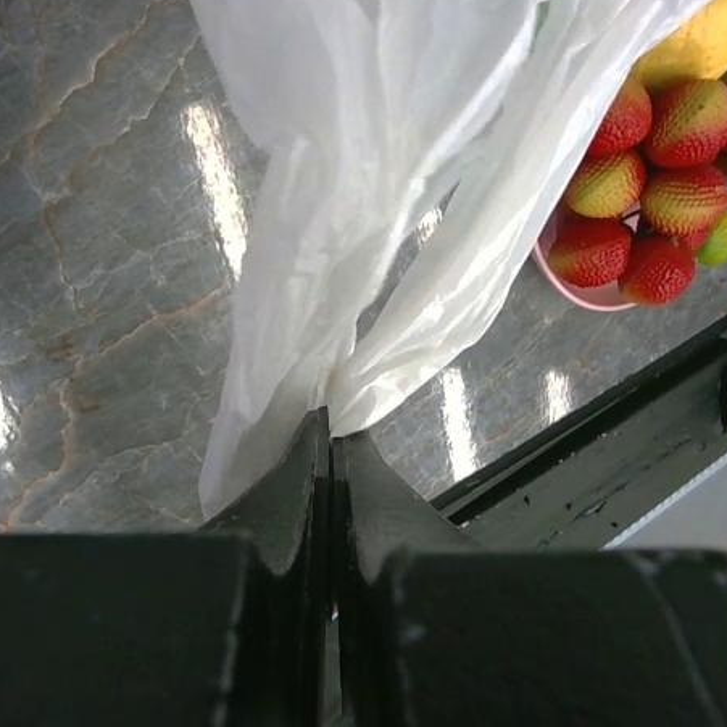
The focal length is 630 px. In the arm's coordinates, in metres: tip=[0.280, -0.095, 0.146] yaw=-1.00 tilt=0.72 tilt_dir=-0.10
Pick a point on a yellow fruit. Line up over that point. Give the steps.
Yellow fruit: pixel (705, 49)
Spot straight below the gripper: (175, 289)
Gap right in the image: about 0.222 m
Gap up in the image: about 0.096 m
Image right, in the arm's axes = (cos(yaw), sin(yaw)) = (cos(-1.00), sin(-1.00)) = (0.540, -0.841)
Image up, in the arm's axes = (-sin(yaw), cos(yaw)) = (0.841, 0.540)
Move = gap right * image right + gap up * image up = 0.222 * (0.540, -0.841) + 0.096 * (0.841, 0.540) = (0.201, -0.135) m
New position = tip + move = (0.280, -0.095) + (0.201, -0.135) = (0.481, -0.230) m
Length of the move = sqrt(0.201^2 + (-0.135)^2) = 0.242 m
Lined up before moving (within 0.02 m)? 0.242 >= 0.02, so no
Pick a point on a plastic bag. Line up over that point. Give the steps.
Plastic bag: pixel (392, 78)
Spot straight below the gripper: (175, 289)
Gap right in the image: about 0.019 m
Gap up in the image: about 0.076 m
Image right, in the arm's axes = (cos(yaw), sin(yaw)) = (cos(-1.00), sin(-1.00)) = (0.540, -0.841)
Image up, in the arm's axes = (-sin(yaw), cos(yaw)) = (0.841, 0.540)
Move = gap right * image right + gap up * image up = 0.019 * (0.540, -0.841) + 0.076 * (0.841, 0.540) = (0.074, 0.025) m
New position = tip + move = (0.280, -0.095) + (0.074, 0.025) = (0.354, -0.070) m
Length of the move = sqrt(0.074^2 + 0.025^2) = 0.078 m
Lined up before moving (within 0.02 m)? 0.078 >= 0.02, so no
